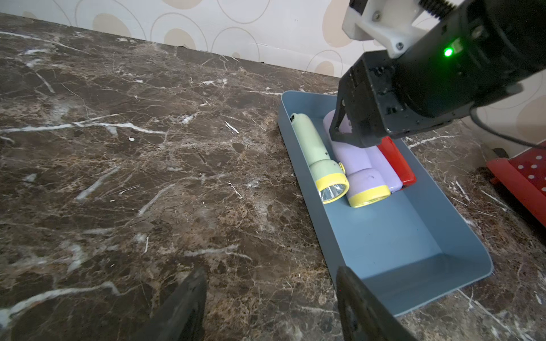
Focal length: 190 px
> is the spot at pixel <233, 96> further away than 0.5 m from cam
no
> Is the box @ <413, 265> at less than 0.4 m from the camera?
yes
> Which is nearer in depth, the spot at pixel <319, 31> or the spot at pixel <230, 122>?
the spot at pixel <230, 122>
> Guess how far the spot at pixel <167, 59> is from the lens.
0.319 m
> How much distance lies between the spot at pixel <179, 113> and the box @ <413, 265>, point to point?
0.343 m
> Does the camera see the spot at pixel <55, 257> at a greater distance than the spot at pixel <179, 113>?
no
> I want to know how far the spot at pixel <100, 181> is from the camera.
0.184 m
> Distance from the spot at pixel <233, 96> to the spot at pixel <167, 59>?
0.127 m
